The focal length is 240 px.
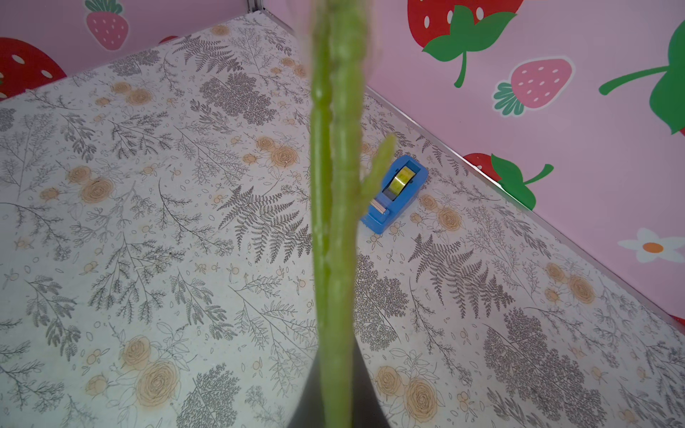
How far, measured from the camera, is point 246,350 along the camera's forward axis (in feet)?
0.916

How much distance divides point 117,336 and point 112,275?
2.80 inches

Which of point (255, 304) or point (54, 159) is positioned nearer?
point (255, 304)

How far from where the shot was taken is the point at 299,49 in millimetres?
552

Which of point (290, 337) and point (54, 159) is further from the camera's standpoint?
point (54, 159)

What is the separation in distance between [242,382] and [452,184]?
1.370 feet

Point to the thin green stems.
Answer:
[335,222]

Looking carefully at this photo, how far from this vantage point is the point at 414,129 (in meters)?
0.483

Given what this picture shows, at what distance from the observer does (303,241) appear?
1.143 ft

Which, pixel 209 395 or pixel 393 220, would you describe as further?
pixel 393 220

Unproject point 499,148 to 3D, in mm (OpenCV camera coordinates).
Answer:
(290, -103, 431)

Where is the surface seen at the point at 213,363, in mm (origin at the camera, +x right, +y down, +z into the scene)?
(-141, 161, 270)

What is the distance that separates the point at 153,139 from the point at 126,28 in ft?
0.977

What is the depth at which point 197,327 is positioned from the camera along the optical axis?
0.929 ft

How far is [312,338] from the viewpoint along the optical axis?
0.294 m

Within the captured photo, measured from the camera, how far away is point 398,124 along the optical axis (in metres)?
0.484

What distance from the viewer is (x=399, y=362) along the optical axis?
29.4 cm

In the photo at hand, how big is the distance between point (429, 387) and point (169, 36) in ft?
2.653
